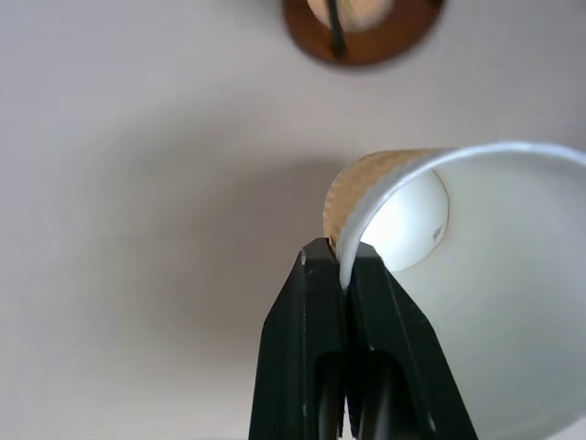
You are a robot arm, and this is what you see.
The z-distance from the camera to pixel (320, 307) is 64 millimetres.
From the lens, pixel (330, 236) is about 91 millimetres away.
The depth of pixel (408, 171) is 73 millimetres.
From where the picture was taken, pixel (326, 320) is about 62 millimetres away.
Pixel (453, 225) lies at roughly 150 millimetres from the camera.
